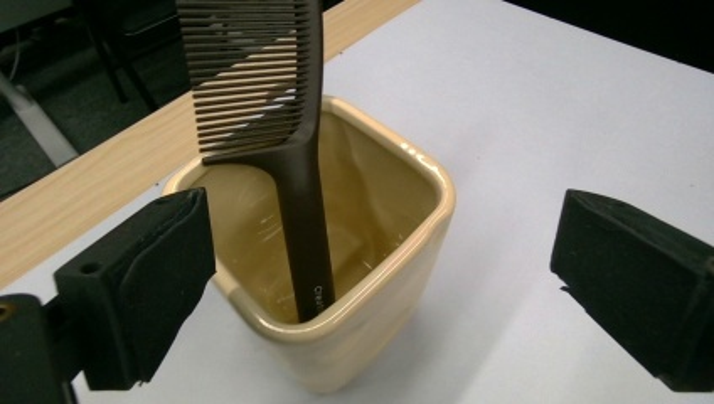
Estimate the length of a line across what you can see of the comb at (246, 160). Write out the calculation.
Actual size ≈ 4.2 cm
Endpoints: (205, 162), (317, 157)
Size in pixels = √((317 - 205)² + (162 - 157)²) = 112 px
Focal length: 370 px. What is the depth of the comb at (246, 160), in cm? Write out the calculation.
Depth = focal length × actual size / size in pixels = 370 × 4.2 / 112 = 13.9 cm
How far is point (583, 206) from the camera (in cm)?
8.5
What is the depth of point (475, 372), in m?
0.191
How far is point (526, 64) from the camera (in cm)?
34.1
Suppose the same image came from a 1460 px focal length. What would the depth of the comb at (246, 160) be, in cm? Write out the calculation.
Depth = focal length × actual size / size in pixels = 1460 × 4.2 / 112 = 54.8 cm
